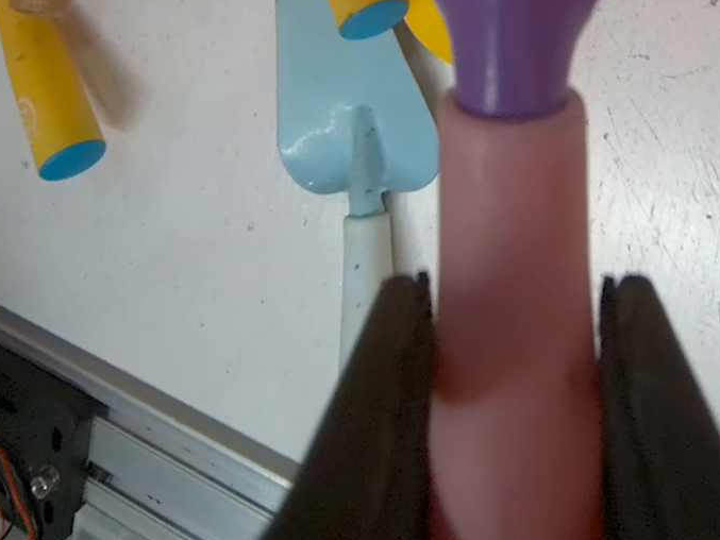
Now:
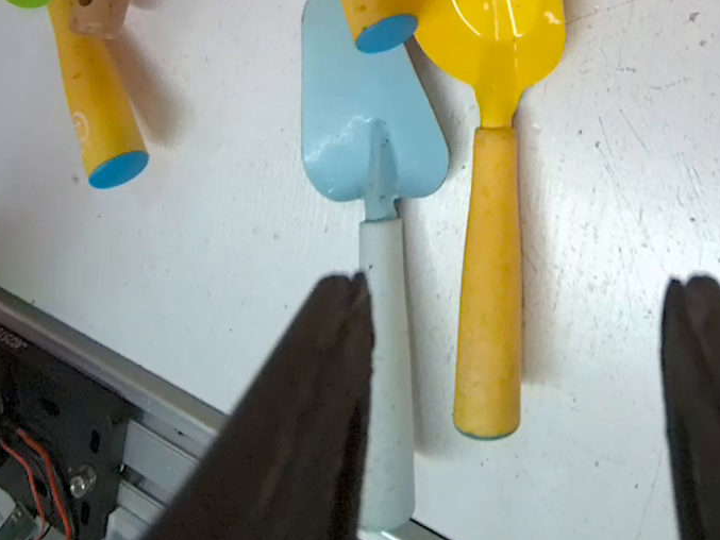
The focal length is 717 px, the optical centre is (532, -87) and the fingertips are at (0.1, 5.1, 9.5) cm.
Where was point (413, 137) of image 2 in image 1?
[402, 127]
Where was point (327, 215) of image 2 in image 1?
[306, 207]
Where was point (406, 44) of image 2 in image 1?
[395, 29]
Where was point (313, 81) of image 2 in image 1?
[290, 64]
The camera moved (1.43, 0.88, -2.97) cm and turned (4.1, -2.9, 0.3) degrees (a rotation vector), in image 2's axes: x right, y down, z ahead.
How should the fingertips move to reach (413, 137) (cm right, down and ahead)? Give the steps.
Match in image 1: (402, 127)
Lens distortion: small
With the camera's turn undone = (402, 127) rotated by (-4.1, 2.9, -0.3) degrees = (438, 183)
Shift in y = 183 - 137 = 46 px
Pixels from centre = 183 - (-87) = 270 px
Depth = (focal length * move down - pixels from centre * move ahead) / shift = (717 * 0.88 - 270 * (-2.97)) / 46 = (630.96 - (-801.9)) / 46 = 1432.86 / 46 = 31.1 cm
Right of the camera ~ -5.2 cm
Down from the camera ~ 9.1 cm
Offset = (right, down, depth) - fingertips = (-5.2, 9.1, 31.1) - (0.1, 5.1, 9.5) = (-5.3, 4.0, 21.6) cm
Would the fingertips close on that exact spot? no
